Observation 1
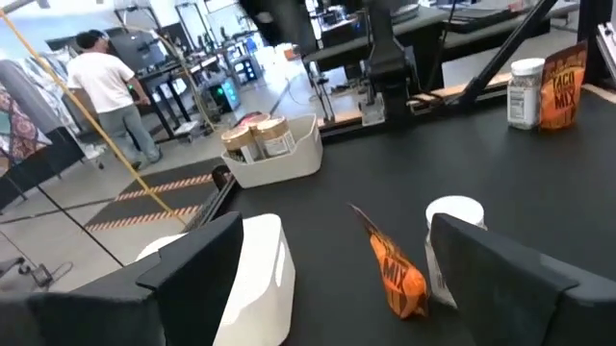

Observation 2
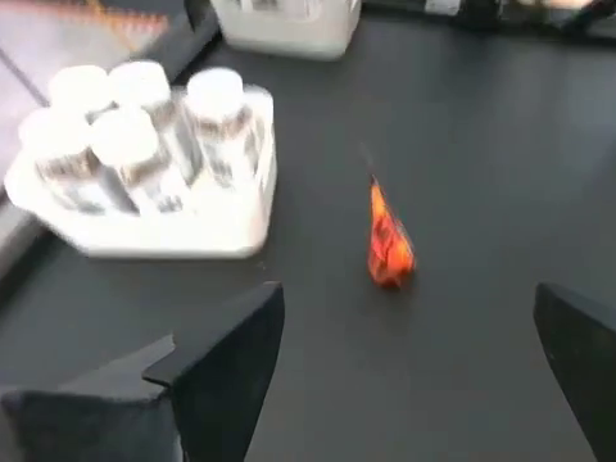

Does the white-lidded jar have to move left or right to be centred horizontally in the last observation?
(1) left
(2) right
(2)

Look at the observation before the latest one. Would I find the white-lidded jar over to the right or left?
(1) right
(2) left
(1)

